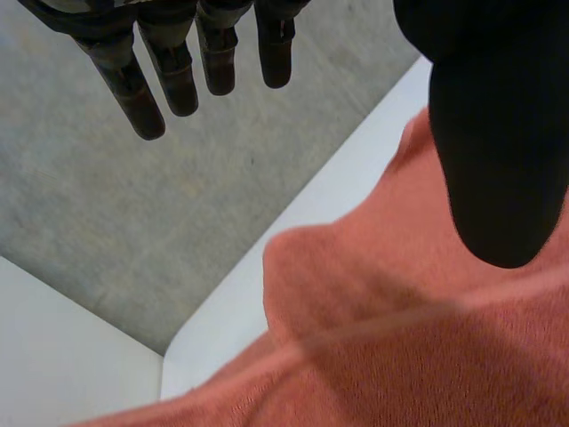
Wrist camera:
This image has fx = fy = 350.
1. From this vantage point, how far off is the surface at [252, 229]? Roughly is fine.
As far as I can tell, the surface at [252, 229] is 617 mm from the camera.
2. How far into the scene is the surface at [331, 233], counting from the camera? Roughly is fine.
The camera depth at the surface at [331, 233] is 358 mm.
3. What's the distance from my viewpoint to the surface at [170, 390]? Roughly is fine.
From the lens, the surface at [170, 390] is about 466 mm away.
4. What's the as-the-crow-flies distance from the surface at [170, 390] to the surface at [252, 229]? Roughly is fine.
In the real scene, the surface at [170, 390] and the surface at [252, 229] are separated by 277 mm, point to point.
